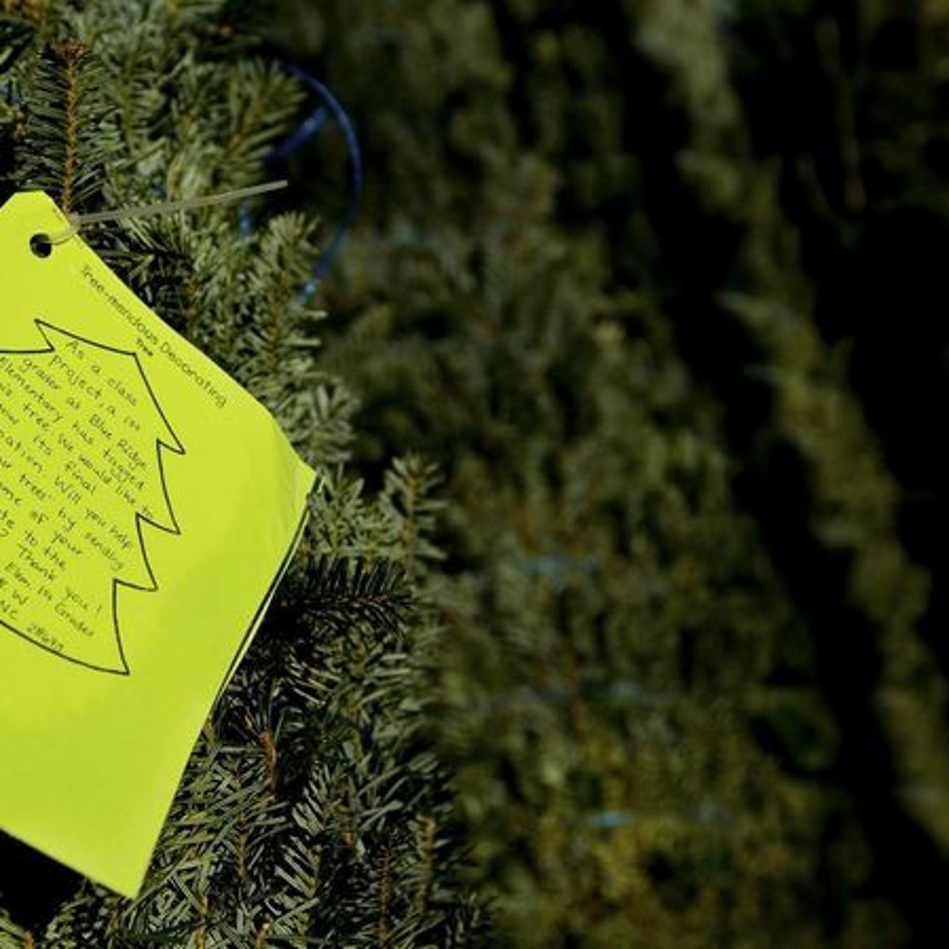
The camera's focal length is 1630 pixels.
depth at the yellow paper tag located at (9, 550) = 324 mm
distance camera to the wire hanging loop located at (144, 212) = 365 mm
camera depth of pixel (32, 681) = 321 mm
